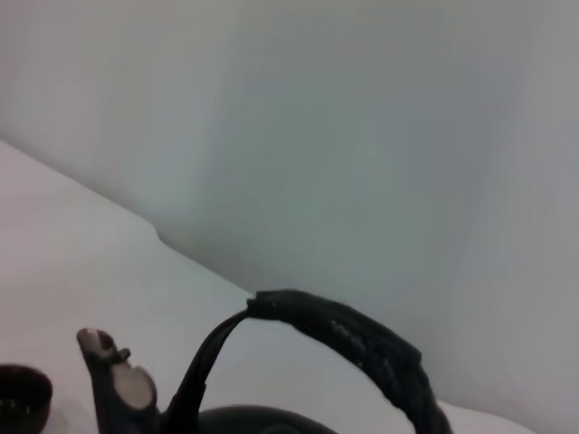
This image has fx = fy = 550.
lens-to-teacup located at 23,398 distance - 32 centimeters
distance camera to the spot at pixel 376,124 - 43 centimeters
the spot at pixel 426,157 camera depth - 41 centimeters
